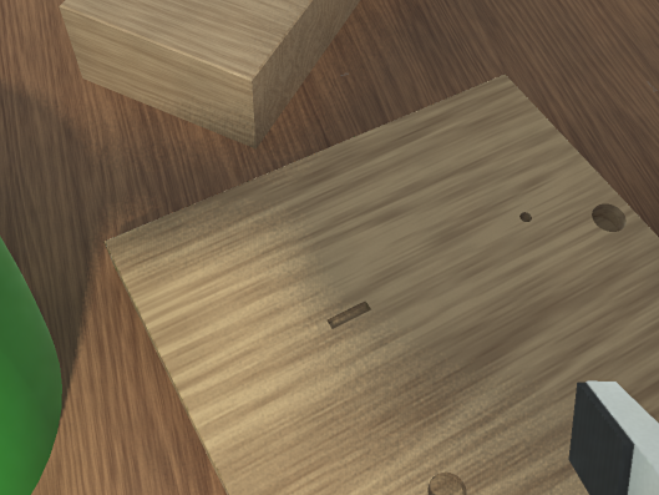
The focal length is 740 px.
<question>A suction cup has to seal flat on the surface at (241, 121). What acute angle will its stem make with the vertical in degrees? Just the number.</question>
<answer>90</answer>
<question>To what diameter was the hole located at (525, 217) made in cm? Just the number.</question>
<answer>0.5</answer>
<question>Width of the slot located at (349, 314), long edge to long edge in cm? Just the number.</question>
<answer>0.4</answer>
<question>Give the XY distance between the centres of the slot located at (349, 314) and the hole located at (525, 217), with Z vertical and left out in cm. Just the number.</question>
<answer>8.9</answer>
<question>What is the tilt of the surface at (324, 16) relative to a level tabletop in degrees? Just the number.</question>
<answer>90</answer>
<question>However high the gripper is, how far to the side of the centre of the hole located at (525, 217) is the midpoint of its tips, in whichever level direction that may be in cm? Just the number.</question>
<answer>16.4</answer>
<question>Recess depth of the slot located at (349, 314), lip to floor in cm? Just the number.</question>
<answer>0.4</answer>
